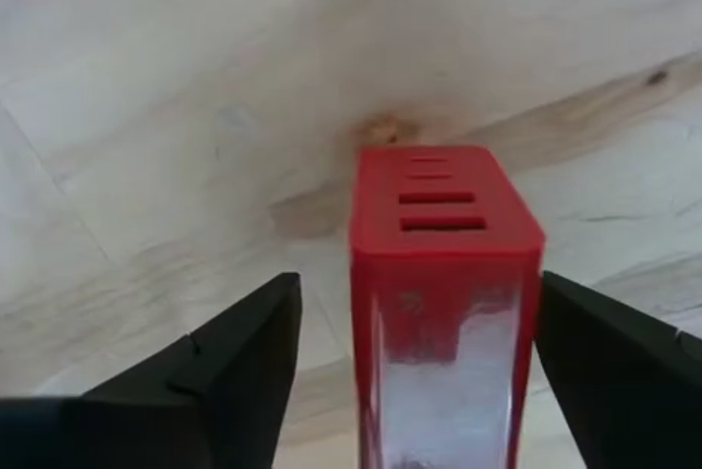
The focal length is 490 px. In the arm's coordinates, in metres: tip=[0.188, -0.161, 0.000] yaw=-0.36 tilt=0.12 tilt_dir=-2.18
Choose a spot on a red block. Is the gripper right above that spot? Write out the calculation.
Red block: pixel (445, 229)
Going straight down, the gripper lands at: (412, 287)
Error right in the image ≈ 0.003 m
Error up in the image ≈ 0.028 m
Image right, in the arm's axes = (cos(yaw), sin(yaw)) = (cos(-0.36), sin(-0.36)) = (0.936, -0.352)
Image up, in the arm's axes = (-sin(yaw), cos(yaw)) = (0.352, 0.936)
Move = error right × image right + error up × image up = 0.003 × (0.936, -0.352) + 0.028 × (0.352, 0.936) = (0.013, 0.025) m
New position = tip + move = (0.188, -0.161) + (0.013, 0.025) = (0.201, -0.136) m
Distance to move = √(0.013² + 0.025²) = 0.028 m
Lined up (within 0.02 m)? 0.028 ≥ 0.02, so no
